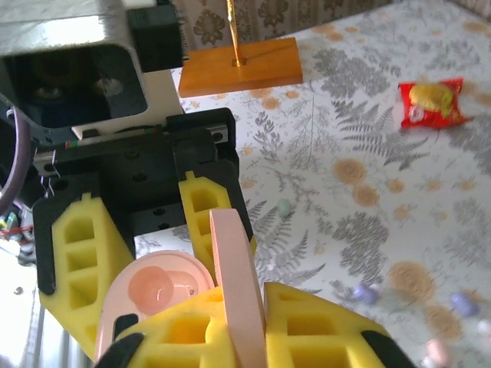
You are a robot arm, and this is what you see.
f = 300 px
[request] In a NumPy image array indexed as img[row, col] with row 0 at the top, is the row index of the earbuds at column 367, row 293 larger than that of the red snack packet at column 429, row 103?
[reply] yes
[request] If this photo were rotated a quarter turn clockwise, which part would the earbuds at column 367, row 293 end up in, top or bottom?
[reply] bottom
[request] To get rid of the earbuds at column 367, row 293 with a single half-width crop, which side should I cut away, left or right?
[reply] right
